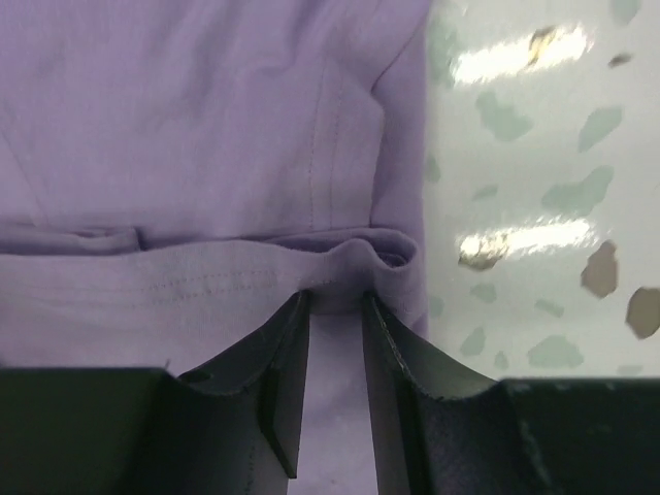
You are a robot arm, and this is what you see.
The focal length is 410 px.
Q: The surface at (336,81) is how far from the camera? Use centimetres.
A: 12.7 cm
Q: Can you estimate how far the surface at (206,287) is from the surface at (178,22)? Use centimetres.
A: 9.1 cm
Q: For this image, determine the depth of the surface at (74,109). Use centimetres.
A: 14.2 cm
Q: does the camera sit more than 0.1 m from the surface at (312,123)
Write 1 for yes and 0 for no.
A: 1
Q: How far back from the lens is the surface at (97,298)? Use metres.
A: 0.161 m
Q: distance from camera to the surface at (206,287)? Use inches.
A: 6.1 in
